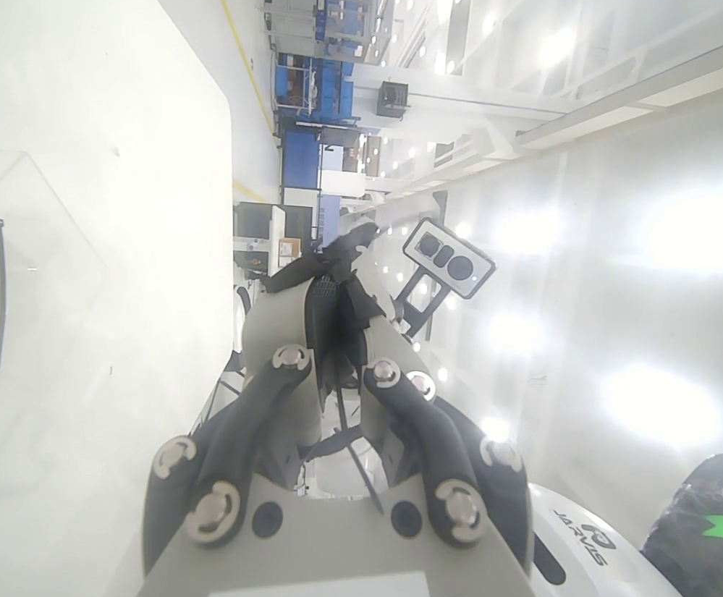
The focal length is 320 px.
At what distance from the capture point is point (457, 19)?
4.848 metres

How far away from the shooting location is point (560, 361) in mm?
4406

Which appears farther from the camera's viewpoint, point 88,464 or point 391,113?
point 391,113

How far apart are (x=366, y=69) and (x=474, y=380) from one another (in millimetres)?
5086

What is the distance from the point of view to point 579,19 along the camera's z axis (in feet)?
12.910

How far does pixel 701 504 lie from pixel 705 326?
392.2cm

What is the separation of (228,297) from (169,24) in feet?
1.691

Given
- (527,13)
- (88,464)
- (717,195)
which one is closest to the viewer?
(88,464)

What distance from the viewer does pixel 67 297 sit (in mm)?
241

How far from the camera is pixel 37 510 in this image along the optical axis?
0.223 m

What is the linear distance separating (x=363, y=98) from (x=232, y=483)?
18.446 feet

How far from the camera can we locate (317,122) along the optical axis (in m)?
5.158

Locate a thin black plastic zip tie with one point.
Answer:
[357,463]

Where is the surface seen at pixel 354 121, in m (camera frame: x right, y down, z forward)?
(-0.124, -2.847, 5.080)

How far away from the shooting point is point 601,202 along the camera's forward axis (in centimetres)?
418.2

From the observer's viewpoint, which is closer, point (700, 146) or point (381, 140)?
point (700, 146)

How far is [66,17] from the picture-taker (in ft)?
0.733

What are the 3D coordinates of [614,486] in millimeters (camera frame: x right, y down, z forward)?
(2760, 2062, 3765)
